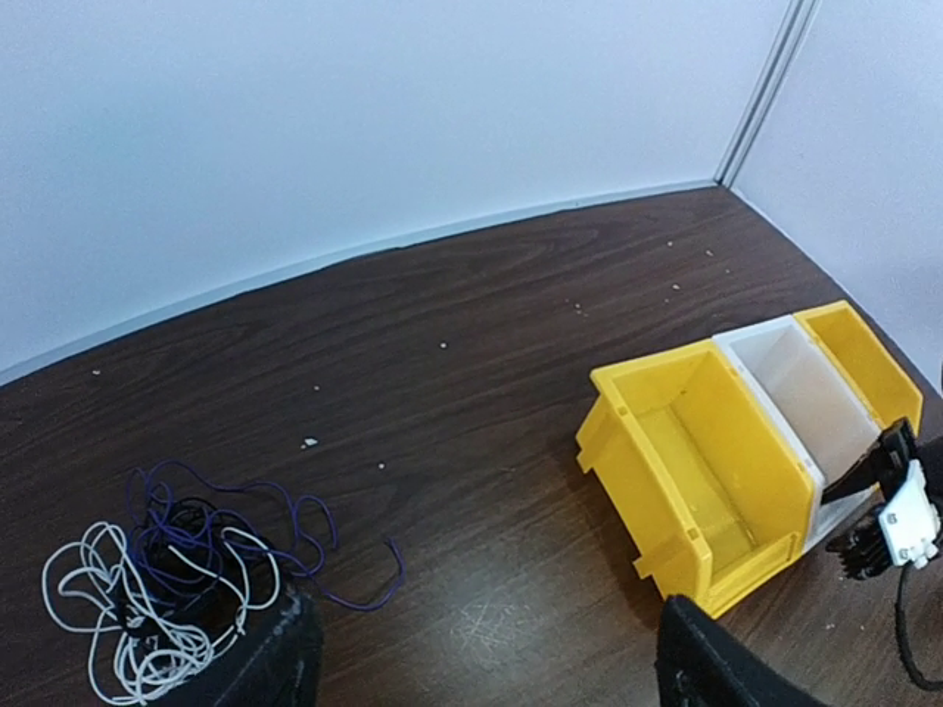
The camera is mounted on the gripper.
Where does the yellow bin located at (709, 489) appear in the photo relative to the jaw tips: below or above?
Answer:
Above
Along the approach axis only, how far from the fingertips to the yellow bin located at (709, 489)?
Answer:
22.9 cm
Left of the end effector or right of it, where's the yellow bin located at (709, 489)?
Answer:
Right
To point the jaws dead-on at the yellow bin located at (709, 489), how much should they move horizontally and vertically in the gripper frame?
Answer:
Right 17.8 cm, then down 15.2 cm
